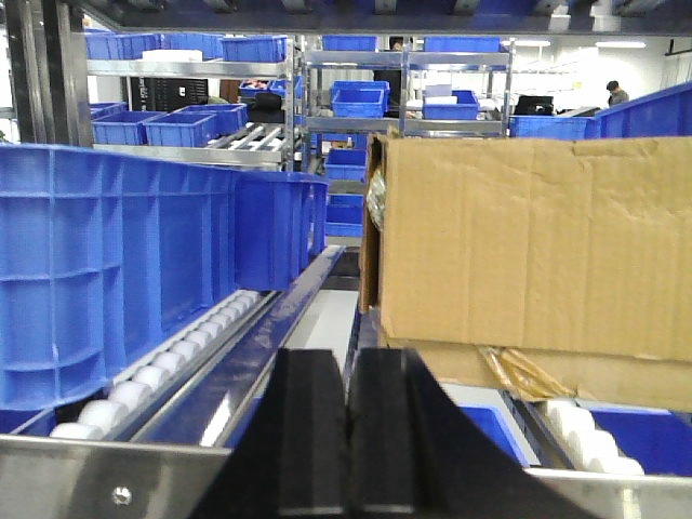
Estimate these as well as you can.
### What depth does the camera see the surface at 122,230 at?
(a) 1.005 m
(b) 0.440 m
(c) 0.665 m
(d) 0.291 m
(b)

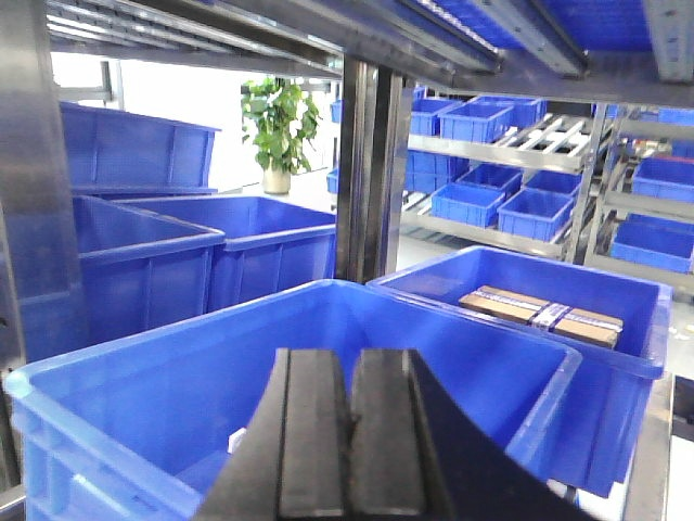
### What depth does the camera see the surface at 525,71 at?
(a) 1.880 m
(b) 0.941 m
(b)

